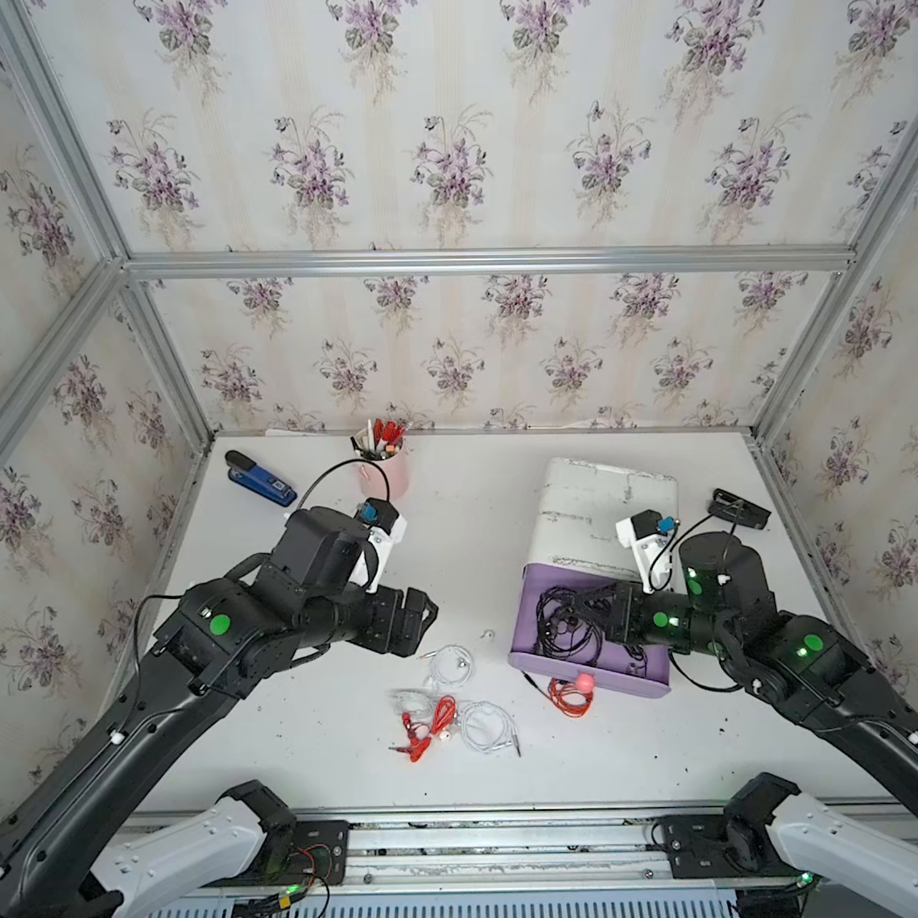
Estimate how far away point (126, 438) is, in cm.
101.1
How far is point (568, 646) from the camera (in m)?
0.716
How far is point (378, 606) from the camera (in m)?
0.584
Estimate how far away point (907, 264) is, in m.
0.885
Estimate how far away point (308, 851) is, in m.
0.740
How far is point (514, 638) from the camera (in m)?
0.752
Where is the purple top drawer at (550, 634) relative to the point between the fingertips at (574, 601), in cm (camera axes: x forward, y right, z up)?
5.3, -2.2, -5.4
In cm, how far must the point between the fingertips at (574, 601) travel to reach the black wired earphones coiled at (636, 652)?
12.8
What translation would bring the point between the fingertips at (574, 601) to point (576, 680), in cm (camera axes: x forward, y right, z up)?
0.9, 0.5, -9.9
